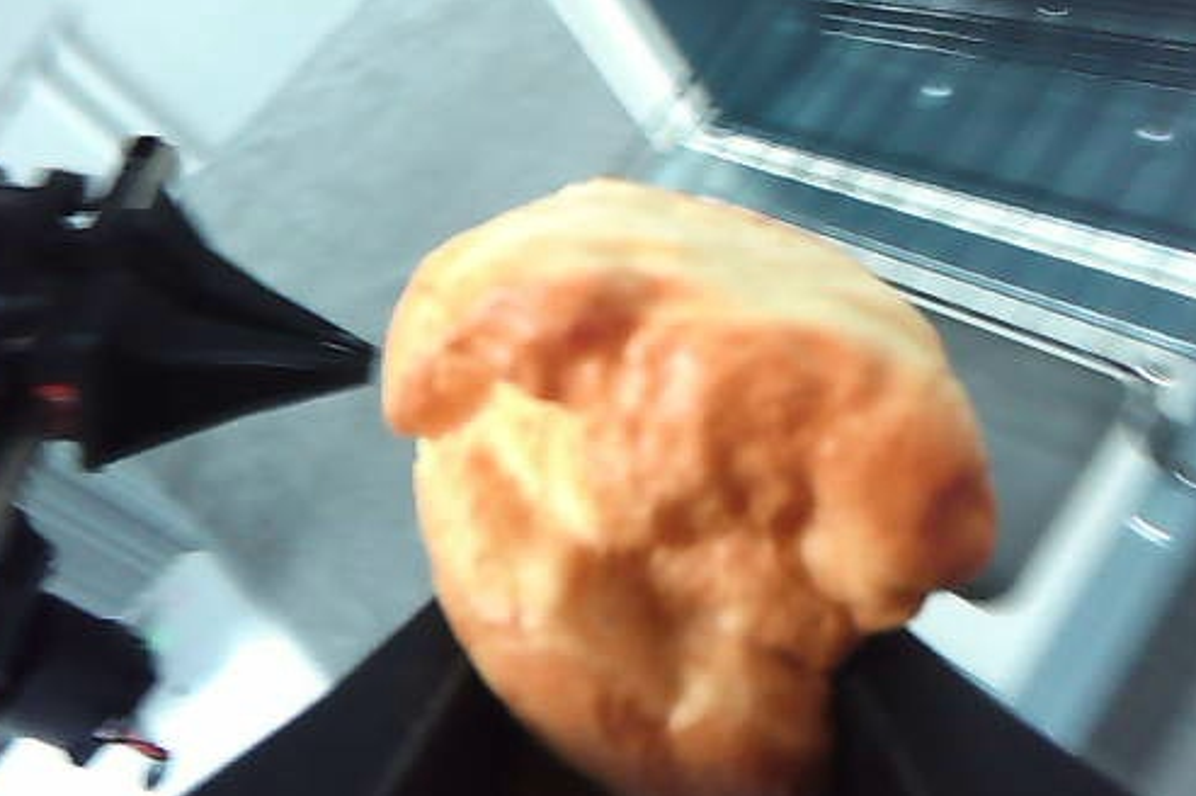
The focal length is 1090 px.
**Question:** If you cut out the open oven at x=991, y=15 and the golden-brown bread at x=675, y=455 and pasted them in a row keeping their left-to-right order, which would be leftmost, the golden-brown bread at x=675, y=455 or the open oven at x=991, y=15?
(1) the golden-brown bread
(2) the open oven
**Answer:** 1

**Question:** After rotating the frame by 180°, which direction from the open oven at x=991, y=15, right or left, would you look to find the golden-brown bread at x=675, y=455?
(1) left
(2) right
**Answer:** 2

